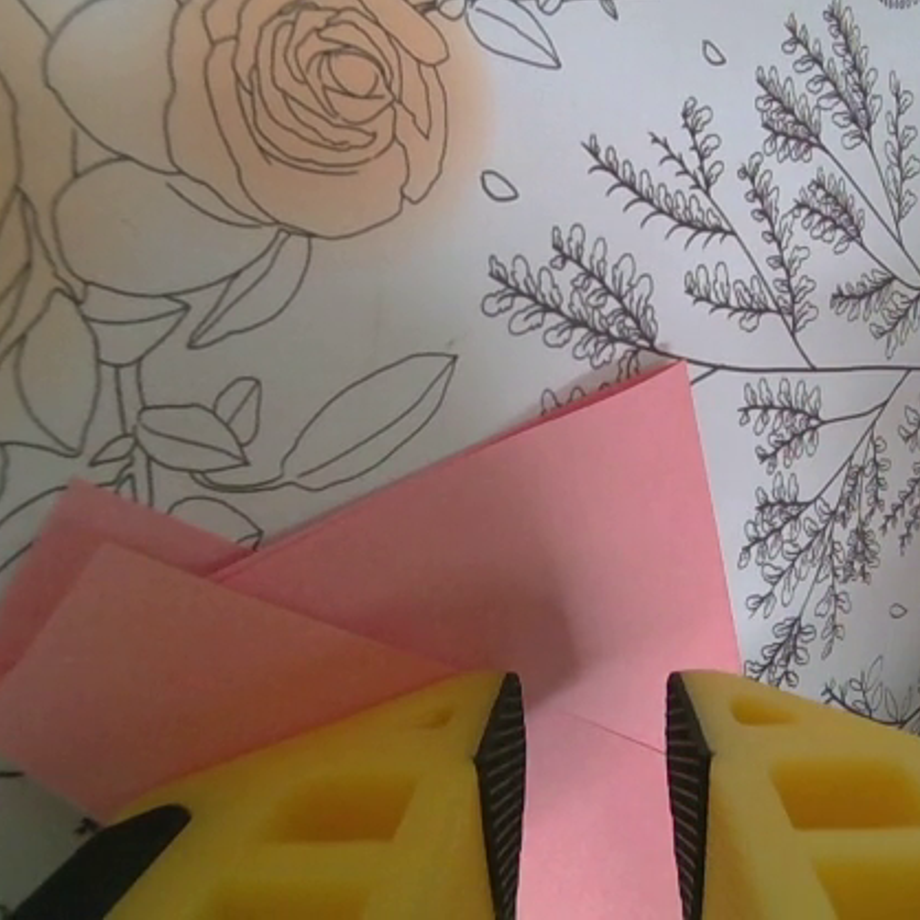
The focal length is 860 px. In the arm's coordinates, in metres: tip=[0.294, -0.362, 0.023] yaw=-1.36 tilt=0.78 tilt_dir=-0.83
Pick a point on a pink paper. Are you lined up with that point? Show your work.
Pink paper: pixel (157, 676)
Where the gripper would land if lowered vertically: (549, 684)
Error right in the image ~ -0.041 m
Error up in the image ~ 0.013 m
Image right, in the arm's axes = (cos(yaw), sin(yaw)) = (cos(-1.36), sin(-1.36)) = (0.209, -0.978)
Image up, in the arm's axes = (-sin(yaw), cos(yaw)) = (0.978, 0.209)
Move = error right * image right + error up * image up = -0.041 * (0.209, -0.978) + 0.013 * (0.978, 0.209) = (0.004, 0.043) m
Goal = tip + move = (0.294, -0.362) + (0.004, 0.043) = (0.298, -0.319) m
Distance to move = sqrt(0.004**2 + 0.043**2) = 0.043 m
Lined up (within 0.02 m)? 0.043 >= 0.02, so no
